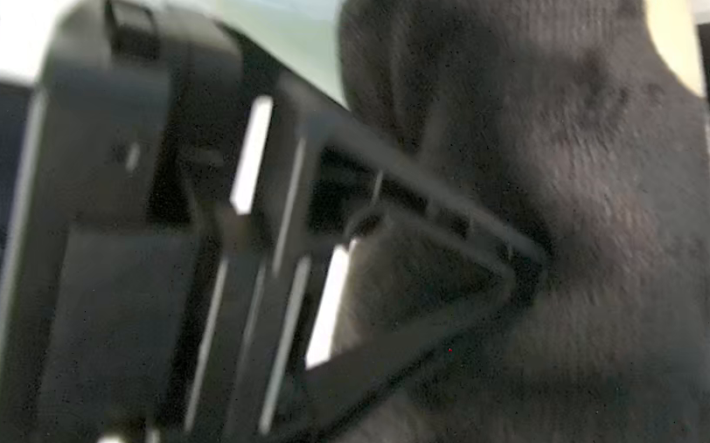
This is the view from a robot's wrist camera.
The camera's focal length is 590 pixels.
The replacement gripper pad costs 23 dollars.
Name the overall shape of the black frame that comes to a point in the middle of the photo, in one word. Triangle
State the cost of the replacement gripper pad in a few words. 23 dollars
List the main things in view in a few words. Black plastic frame, dark fuzzy fabric
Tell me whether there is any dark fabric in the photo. Yes, there is dark fabric in the photo.
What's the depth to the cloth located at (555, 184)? 0.139 m.
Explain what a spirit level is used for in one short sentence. A spirit level is used to check whether a surface is horizontal or vertical.
